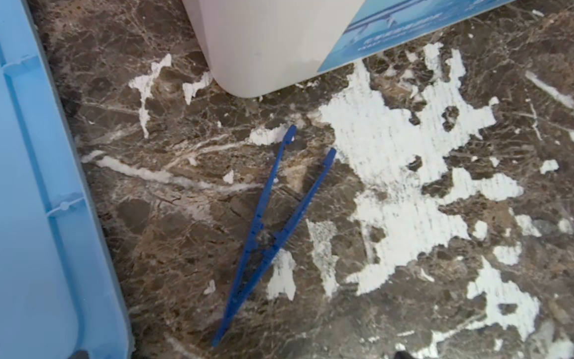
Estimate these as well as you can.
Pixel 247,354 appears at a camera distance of 6 inches.
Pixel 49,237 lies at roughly 6 inches from the camera.
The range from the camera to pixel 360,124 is 7 inches.
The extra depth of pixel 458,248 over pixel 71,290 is 2 inches.
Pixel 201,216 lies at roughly 6 inches from the camera.
